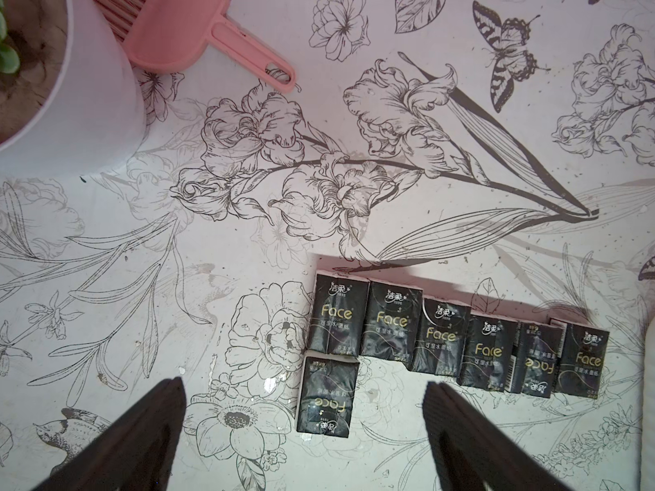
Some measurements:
What is the true 3D distance from pixel column 240, row 271 to pixel column 155, row 261 in centimetres? Answer in a sentence. That's roughly 7.3 centimetres.
What's the spatial distance between pixel column 44, row 239 and pixel column 365, row 393 in centimetres? Tell me briefly. Best guess: 31.2 centimetres.
How far into the scene is pixel column 116, row 402, counting from the camera in centimetres? Tell me briefly. About 23.2 centimetres.
Length of the straight line joining pixel column 285, row 183 and pixel column 263, row 264 in centimetres? Tell me briefly. Roughly 7.1 centimetres.
Distance of pixel column 44, row 239 from the lens in centimetres? Answer in a sentence. I'd estimate 21.6 centimetres.
